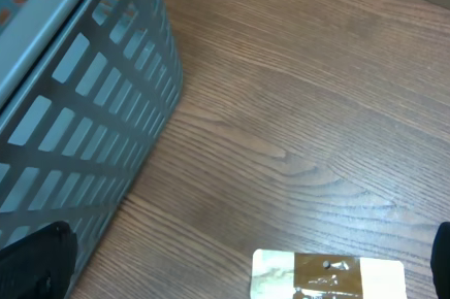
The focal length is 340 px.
The left-right offset of the grey basket at (36, 143) with respect to the end effector is 10.6 cm to the left.
The along-axis distance from the fingertips to the grey basket at (36, 143) works out to 7.4 cm.
